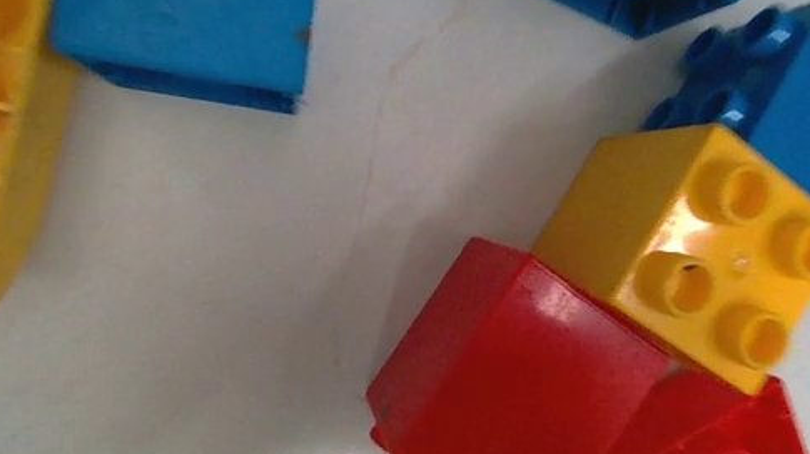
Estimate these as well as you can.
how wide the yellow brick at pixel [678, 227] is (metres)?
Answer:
0.031 m
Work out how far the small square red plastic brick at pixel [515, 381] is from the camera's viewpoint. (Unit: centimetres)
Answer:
10.3 cm
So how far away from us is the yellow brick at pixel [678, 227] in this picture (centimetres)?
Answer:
9.8 cm
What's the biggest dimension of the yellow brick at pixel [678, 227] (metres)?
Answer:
0.047 m
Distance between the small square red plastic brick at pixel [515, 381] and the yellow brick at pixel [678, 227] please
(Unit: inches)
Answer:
1.3 in
